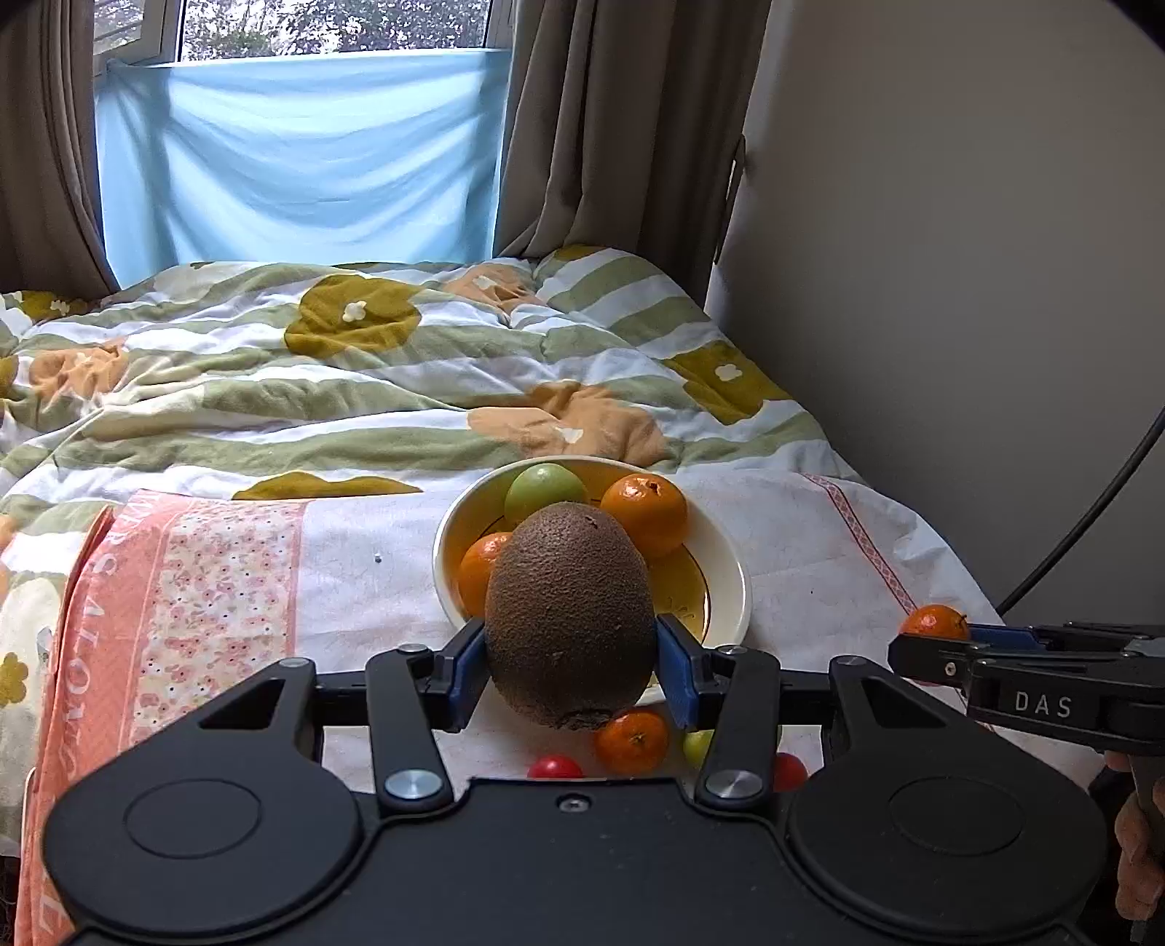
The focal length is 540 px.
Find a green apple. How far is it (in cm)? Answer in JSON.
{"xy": [544, 484], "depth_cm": 35.0}
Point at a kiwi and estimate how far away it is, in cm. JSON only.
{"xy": [568, 602], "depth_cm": 12.7}
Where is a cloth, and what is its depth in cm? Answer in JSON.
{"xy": [628, 100], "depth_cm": 99.8}
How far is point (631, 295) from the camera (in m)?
1.11
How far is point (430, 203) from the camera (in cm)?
130.3
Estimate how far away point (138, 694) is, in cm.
23.4
